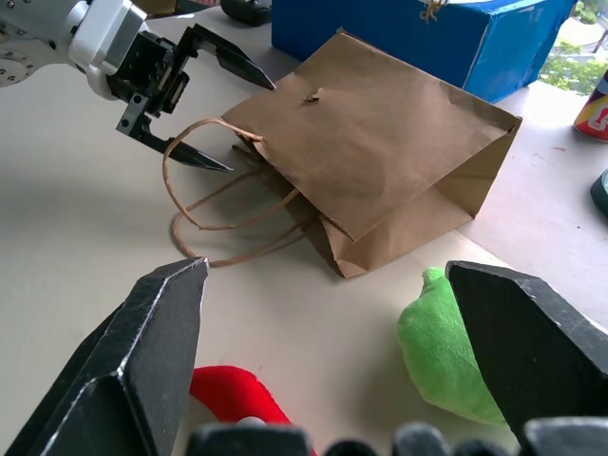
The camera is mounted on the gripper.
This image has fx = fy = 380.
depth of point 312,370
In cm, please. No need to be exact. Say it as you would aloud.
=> twenty-four centimetres
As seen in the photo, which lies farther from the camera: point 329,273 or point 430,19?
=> point 430,19
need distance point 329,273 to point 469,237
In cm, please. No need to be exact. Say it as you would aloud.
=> thirteen centimetres
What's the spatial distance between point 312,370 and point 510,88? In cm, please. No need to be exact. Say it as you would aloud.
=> forty-nine centimetres
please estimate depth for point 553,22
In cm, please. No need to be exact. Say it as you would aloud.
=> fifty centimetres
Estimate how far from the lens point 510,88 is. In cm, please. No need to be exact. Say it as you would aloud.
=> fifty-two centimetres
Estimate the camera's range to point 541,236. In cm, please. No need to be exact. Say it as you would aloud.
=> thirty-three centimetres
